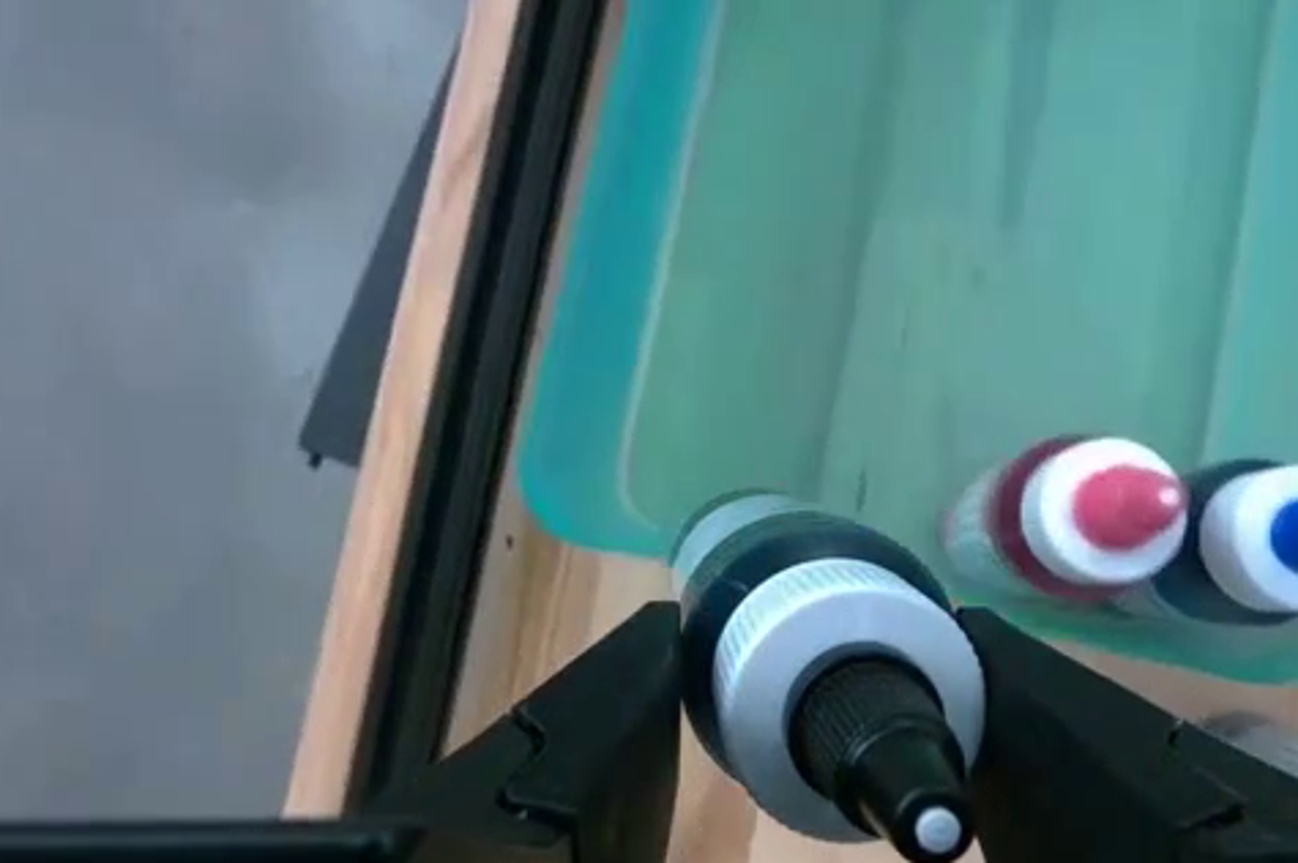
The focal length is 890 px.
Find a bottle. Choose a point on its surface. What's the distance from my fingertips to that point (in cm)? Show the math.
Where the fingertips would meet: at (835, 653), depth ≈ 11.0 cm
Bottle: at (1064, 522), depth ≈ 16.2 cm
Ahead = object depth − fingertip depth = 16.2 − 11.0 = 5.2 cm
Right of the fingertips ≈ 4.7 cm
Down from the fingertips ≈ -1.5 cm
Straight-line distance = √(ahead² + right² + down²) = √(5.2² + 4.7² + (-1.5)²) = 7.2 cm
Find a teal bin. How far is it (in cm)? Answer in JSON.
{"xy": [979, 228], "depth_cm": 26.6}
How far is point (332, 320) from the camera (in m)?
1.175
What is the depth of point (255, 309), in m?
1.174
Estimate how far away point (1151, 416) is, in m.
0.258
